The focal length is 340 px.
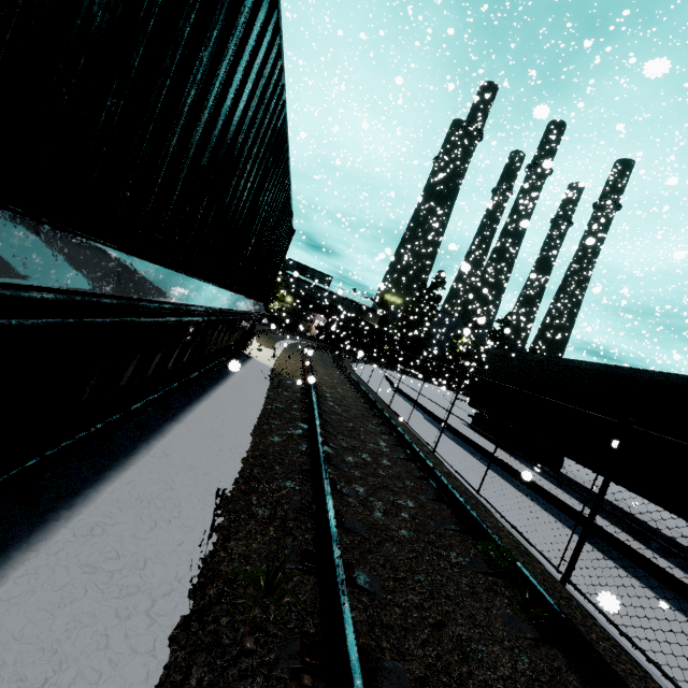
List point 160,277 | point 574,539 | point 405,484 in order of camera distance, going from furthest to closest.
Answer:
point 574,539 > point 405,484 > point 160,277

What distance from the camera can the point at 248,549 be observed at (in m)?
2.58

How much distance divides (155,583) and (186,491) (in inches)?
37.1

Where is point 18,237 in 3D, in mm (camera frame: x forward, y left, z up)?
(1209, 1143, 376)

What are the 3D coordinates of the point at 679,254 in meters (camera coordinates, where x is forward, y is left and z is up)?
(6.08, -5.94, 1.59)

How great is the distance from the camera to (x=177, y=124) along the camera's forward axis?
2.08 meters

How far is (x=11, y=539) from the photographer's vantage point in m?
1.83

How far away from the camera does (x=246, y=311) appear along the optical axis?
622 cm

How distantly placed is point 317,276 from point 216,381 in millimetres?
53837

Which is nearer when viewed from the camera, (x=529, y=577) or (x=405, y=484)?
(x=529, y=577)

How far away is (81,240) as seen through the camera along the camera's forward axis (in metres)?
1.58

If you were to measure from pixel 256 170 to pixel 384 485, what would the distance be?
14.5 feet

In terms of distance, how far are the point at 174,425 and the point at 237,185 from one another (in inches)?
107

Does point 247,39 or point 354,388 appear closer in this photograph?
point 247,39

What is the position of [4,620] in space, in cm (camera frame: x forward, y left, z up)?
(148, 146, -119)

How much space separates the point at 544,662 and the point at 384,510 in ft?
6.05

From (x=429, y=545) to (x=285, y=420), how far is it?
3.06m

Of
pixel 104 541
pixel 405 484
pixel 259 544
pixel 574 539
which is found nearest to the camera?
pixel 104 541

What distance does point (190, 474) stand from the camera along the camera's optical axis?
126 inches

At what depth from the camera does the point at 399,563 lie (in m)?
3.11

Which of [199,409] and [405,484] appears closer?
[199,409]

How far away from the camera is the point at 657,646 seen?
4410 millimetres

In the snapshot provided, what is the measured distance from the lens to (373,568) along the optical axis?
290cm
